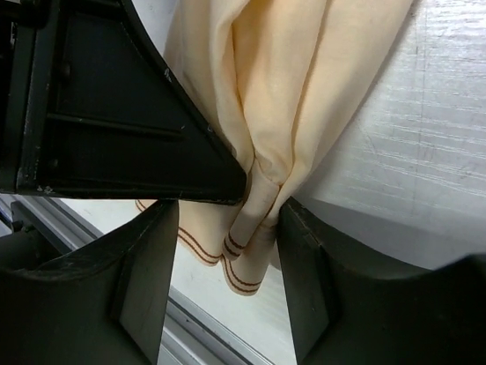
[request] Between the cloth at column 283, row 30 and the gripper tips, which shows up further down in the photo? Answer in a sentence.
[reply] In the photo, the gripper tips appear further down.
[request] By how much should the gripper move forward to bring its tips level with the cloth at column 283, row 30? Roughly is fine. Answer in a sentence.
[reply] The remaining forward travel before the fingers are even with the cloth at column 283, row 30 is 2 centimetres.
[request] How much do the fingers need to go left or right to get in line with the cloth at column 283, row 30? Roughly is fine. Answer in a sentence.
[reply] In the left-right direction, the cloth at column 283, row 30 is displaced from the claw by 2 centimetres right.
